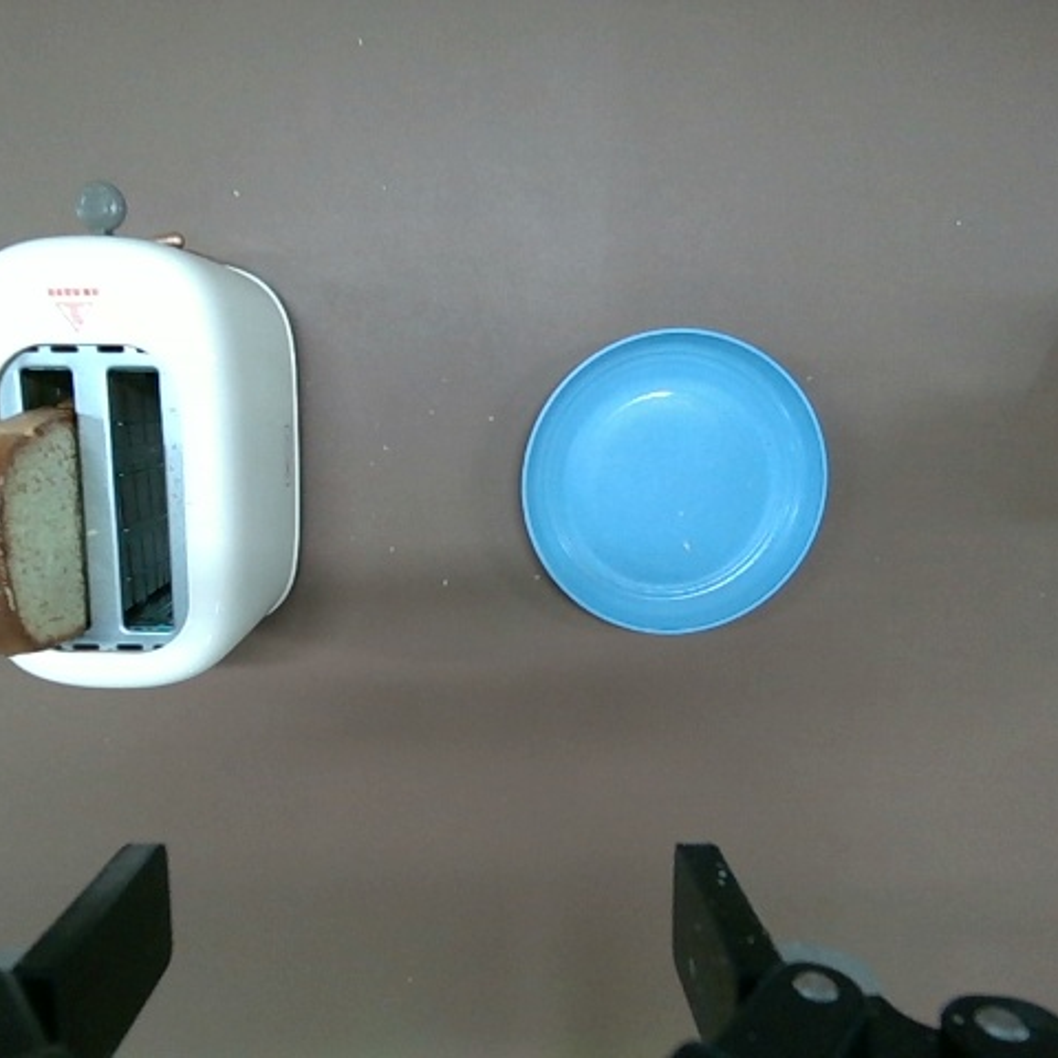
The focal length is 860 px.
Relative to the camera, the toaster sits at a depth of 0.399 m.
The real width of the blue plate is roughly 0.196 m.
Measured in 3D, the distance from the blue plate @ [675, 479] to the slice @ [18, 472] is 0.386 m.
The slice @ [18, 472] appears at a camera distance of 0.361 m.
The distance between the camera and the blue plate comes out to 0.568 m.
